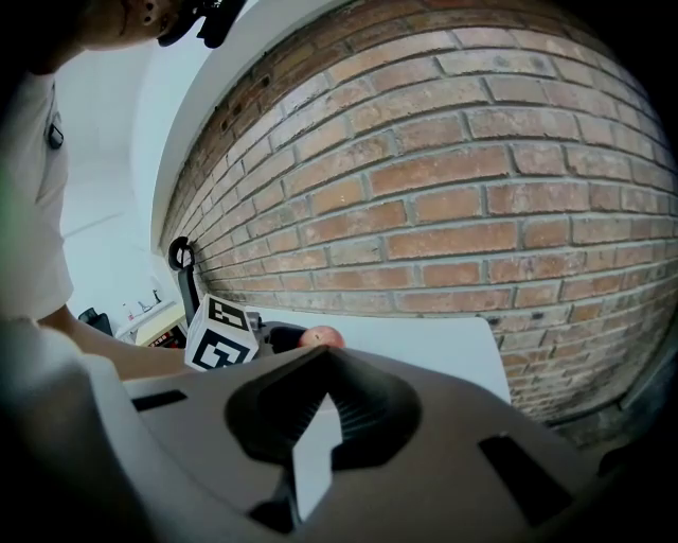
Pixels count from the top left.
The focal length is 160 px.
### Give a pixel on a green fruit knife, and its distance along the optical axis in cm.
Not in the image.

### From where this photo was taken, how far away is the spot at (462, 272), in cm?
23.6

### Compare the spot at (355, 334) with the apple: which one is closer to the camera?
apple

### What is the distance between the camera and the spot at (233, 248), in cm?
51.3

